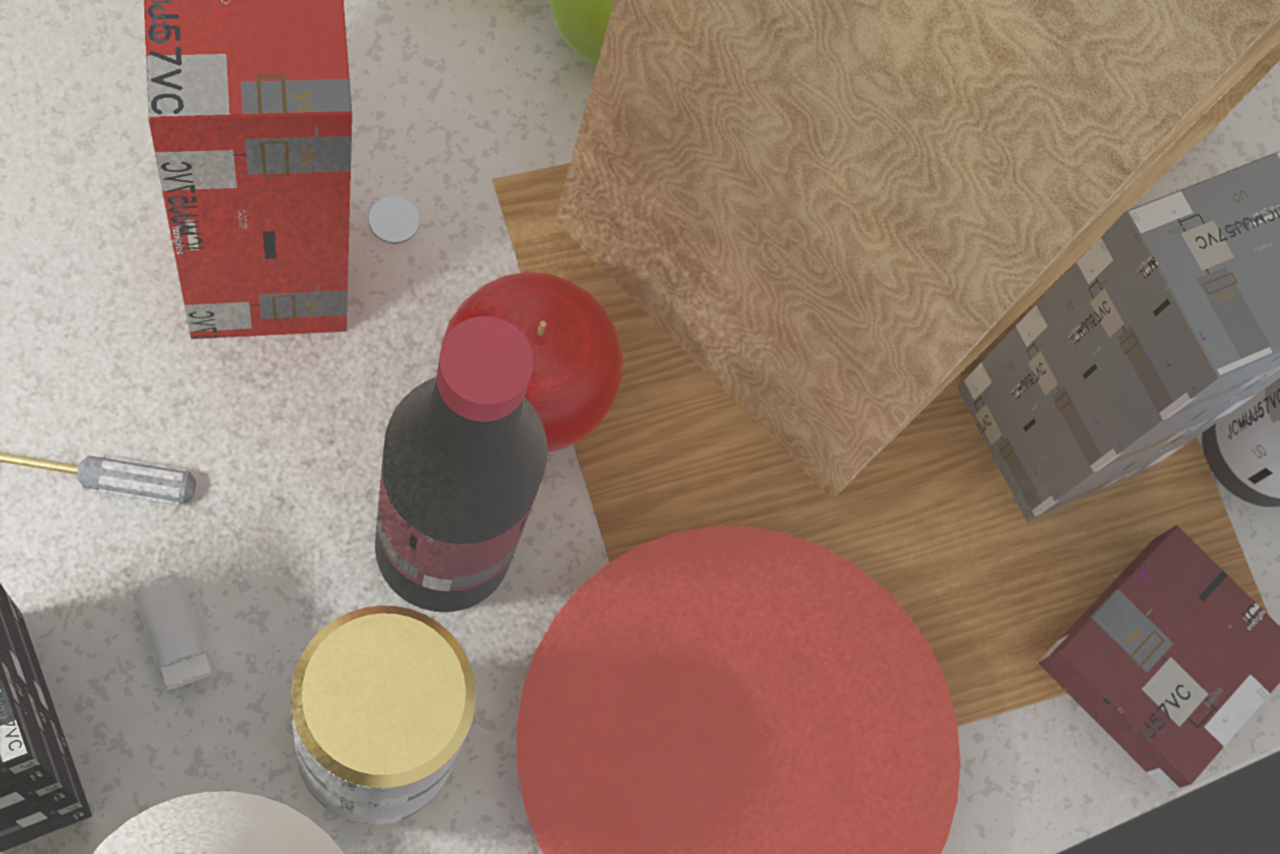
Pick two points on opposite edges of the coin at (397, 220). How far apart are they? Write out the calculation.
True span ≈ 2.3 cm
Opposite edges: (368, 220), (419, 220)
Span in pixels = 419 - 368 = 51 px
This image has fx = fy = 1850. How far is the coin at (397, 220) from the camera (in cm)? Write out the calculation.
Depth = focal length · true span / span in pixels = 1850 · 2.3 / 51 = 83.4 cm
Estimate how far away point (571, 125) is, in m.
0.880
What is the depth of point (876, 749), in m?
0.797
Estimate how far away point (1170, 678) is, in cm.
80.8
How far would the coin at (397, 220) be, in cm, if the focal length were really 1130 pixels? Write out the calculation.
Depth = focal length · true span / span in pixels = 1130 · 2.3 / 51 = 51.0 cm
